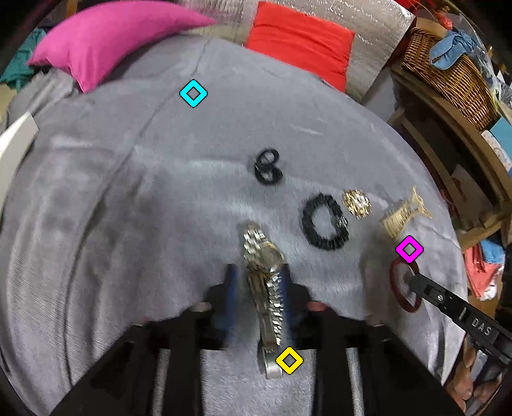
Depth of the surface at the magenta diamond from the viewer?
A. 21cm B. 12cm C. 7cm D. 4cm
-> A
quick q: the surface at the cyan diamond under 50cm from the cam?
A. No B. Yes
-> B
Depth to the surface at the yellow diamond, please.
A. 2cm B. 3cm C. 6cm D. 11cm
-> D
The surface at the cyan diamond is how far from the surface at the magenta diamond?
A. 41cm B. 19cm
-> A
